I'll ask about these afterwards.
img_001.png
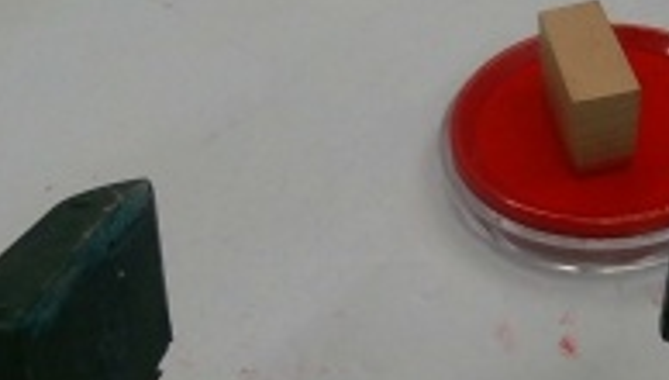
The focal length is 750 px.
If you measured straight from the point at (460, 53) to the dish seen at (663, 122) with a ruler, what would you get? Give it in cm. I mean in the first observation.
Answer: 7.7 cm.
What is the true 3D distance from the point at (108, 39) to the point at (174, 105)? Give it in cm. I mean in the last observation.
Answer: 5.8 cm.
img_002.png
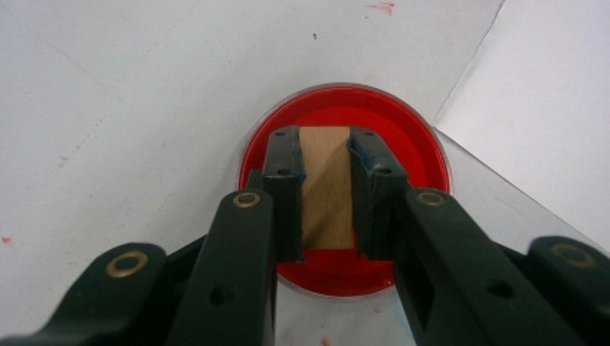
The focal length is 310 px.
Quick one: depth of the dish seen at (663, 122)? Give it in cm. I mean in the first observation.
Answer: 18.5 cm.
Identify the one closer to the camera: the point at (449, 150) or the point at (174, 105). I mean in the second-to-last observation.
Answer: The point at (449, 150).
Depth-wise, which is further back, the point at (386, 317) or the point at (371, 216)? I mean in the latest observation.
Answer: The point at (386, 317).
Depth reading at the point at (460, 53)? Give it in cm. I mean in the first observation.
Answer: 24.5 cm.
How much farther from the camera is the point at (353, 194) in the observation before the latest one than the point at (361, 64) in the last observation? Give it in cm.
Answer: 7.8 cm.
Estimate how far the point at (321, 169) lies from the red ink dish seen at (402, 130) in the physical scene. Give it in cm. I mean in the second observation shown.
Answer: 3.9 cm.
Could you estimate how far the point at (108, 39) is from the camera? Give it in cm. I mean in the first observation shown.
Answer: 29.9 cm.
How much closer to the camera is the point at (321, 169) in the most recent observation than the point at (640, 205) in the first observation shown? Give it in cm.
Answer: 7.0 cm.
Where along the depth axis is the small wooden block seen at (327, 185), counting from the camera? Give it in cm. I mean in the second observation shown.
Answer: 9.9 cm.
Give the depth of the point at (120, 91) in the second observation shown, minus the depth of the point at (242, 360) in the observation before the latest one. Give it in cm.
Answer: -4.4 cm.
